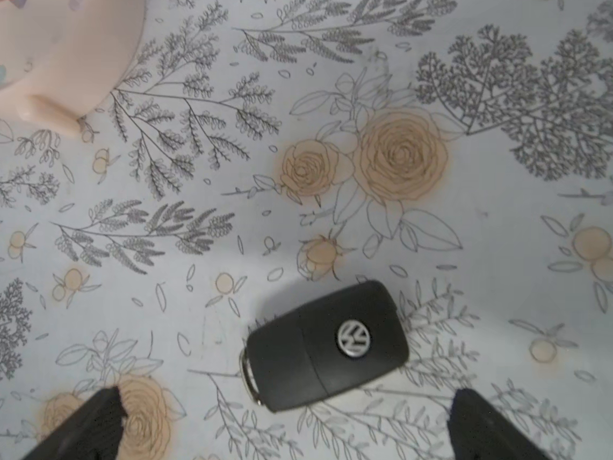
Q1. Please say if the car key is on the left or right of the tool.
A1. right

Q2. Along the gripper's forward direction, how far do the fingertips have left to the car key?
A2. approx. 40 mm

